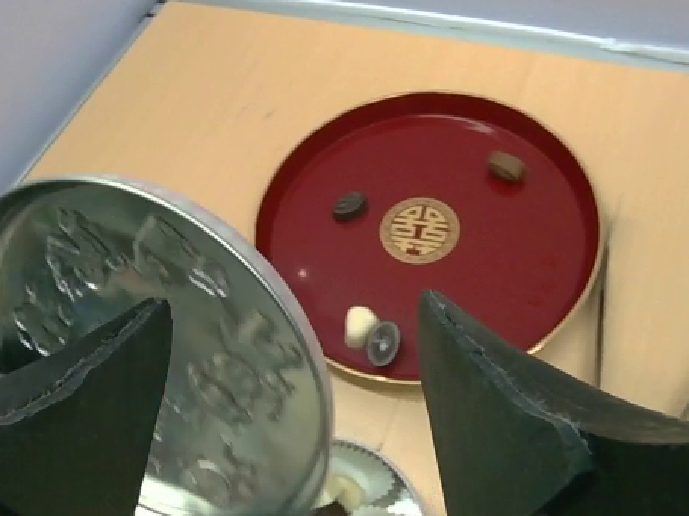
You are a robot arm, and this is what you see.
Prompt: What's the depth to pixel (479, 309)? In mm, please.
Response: 497 mm.

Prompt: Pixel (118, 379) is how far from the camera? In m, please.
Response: 0.110 m.

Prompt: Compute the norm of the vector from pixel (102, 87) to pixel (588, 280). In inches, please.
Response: 24.1 in.

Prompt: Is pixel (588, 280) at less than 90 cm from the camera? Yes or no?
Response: Yes.

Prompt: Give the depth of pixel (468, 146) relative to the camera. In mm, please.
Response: 583 mm.

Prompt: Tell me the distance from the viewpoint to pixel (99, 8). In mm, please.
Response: 770 mm.

